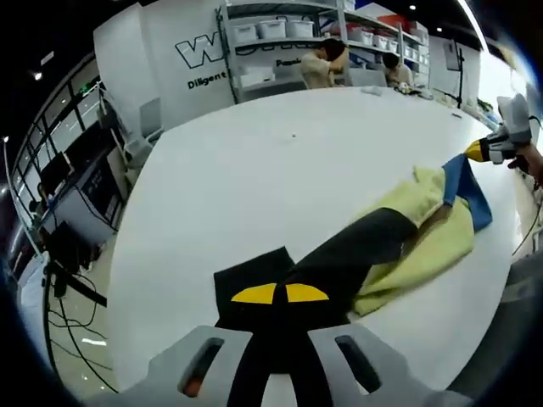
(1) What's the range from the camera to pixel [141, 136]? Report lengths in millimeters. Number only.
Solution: 1649
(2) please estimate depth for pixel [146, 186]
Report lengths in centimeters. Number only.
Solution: 40.1
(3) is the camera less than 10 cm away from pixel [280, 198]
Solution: no
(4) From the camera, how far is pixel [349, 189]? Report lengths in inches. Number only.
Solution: 11.1
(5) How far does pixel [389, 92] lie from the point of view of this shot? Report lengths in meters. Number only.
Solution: 0.879
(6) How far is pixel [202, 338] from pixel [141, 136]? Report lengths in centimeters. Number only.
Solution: 243.8
